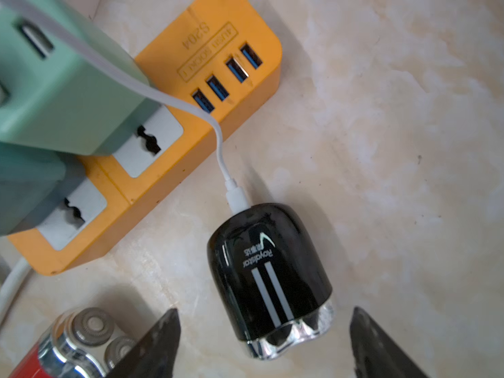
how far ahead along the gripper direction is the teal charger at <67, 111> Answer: 1.5 centimetres
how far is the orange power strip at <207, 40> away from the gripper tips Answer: 12.4 centimetres
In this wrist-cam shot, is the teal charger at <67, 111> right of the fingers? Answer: no
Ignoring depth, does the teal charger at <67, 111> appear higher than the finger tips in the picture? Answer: yes
